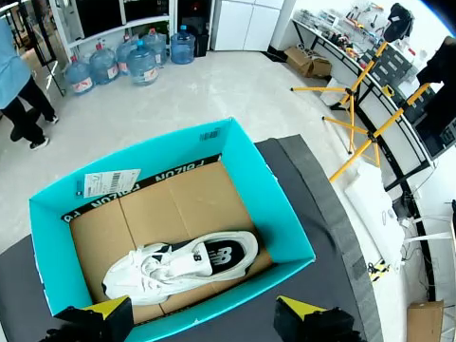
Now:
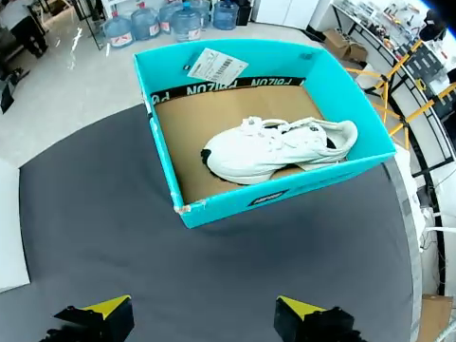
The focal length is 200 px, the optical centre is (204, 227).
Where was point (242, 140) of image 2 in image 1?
[129, 276]
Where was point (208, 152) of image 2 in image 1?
[104, 287]
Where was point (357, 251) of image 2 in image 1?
[280, 341]
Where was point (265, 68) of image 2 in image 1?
[166, 163]
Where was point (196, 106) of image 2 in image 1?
[103, 221]
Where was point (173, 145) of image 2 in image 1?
[87, 267]
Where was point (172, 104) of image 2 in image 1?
[83, 219]
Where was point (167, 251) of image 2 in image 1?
out of view
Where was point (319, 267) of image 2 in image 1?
out of view
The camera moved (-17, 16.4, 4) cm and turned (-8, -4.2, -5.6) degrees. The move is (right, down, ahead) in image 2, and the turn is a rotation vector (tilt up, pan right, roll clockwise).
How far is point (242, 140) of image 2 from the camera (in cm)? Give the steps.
Match in image 1: (129, 276)
Lens distortion: too large to triangulate
Estimated depth ≈ 29.0 cm
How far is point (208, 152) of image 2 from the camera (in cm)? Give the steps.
Match in image 1: (104, 287)
Lens distortion: too large to triangulate
Estimated depth ≈ 30.0 cm
